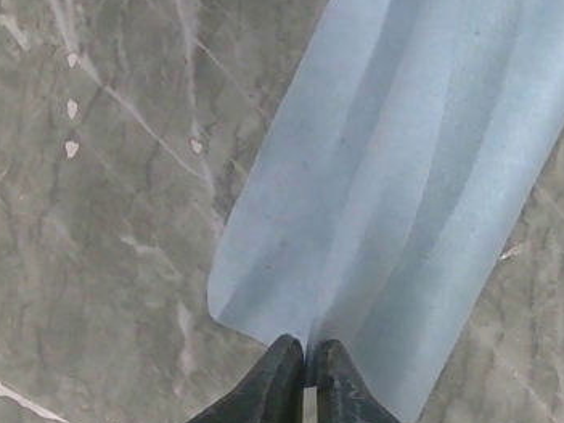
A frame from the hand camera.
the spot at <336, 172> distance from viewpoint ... 7 inches
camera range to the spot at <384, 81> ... 7 inches
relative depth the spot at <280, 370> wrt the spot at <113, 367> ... -3 inches
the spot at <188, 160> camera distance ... 7 inches
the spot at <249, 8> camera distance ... 7 inches
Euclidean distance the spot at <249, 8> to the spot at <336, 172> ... 2 inches
